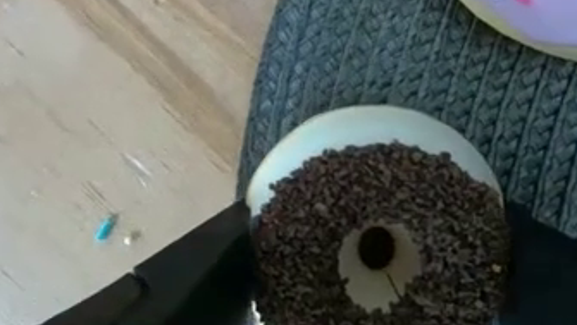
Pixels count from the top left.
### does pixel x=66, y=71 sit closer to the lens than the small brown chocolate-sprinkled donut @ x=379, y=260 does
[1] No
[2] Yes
1

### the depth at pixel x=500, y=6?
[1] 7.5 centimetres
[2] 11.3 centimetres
1

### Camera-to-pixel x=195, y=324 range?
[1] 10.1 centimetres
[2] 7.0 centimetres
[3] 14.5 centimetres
2

